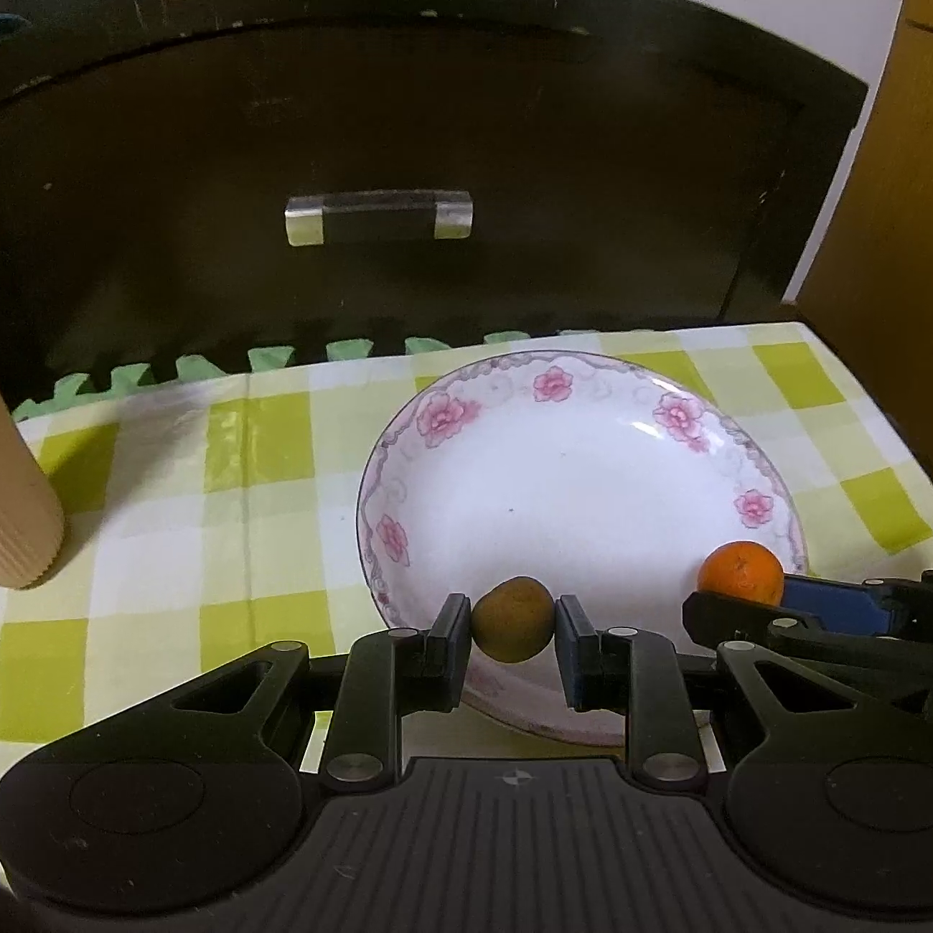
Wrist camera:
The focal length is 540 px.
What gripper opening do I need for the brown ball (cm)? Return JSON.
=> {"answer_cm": 2.4}
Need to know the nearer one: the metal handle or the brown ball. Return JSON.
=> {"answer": "brown ball"}
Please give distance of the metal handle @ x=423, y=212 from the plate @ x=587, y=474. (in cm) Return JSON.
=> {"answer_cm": 14.9}
